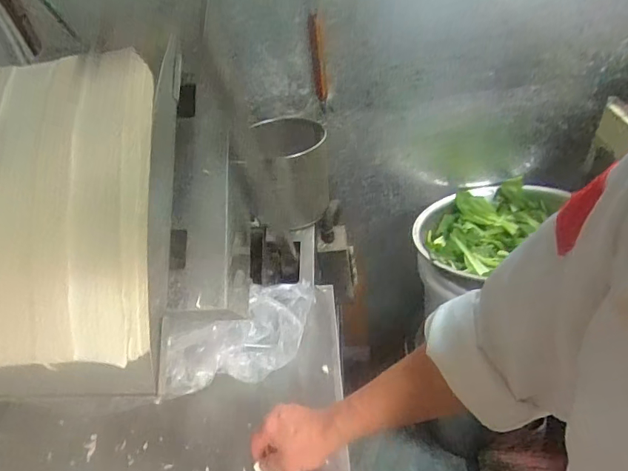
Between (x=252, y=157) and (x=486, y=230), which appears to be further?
(x=486, y=230)

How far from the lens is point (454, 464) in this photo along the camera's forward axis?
1238 millimetres

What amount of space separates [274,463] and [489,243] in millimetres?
629

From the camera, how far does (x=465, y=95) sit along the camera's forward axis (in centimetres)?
88.4

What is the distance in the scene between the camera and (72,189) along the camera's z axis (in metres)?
0.434

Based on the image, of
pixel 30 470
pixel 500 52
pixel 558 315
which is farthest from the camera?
pixel 500 52

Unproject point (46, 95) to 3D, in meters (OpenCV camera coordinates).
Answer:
(-0.268, -0.140, 0.434)

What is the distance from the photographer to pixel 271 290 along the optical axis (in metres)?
0.656

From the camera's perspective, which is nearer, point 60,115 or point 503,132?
point 60,115

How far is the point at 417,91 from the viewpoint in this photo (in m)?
0.894

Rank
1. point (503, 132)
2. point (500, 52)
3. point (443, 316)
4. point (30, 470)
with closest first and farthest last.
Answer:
point (443, 316)
point (30, 470)
point (500, 52)
point (503, 132)

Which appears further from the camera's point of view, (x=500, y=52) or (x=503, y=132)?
(x=503, y=132)

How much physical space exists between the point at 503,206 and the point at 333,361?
54.7 centimetres

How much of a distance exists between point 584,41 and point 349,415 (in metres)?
0.745

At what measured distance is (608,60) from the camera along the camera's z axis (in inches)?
33.19

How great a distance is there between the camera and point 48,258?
0.424 m

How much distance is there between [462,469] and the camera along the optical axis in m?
1.220

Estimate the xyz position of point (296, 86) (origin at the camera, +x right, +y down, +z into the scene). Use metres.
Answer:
(-0.036, -0.293, 0.898)

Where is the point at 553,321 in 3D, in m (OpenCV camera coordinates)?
(0.154, 0.056, 0.312)

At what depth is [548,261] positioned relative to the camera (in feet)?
1.066

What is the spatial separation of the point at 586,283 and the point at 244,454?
1.509 ft

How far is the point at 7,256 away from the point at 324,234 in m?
0.636

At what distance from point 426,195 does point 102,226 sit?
0.778 metres
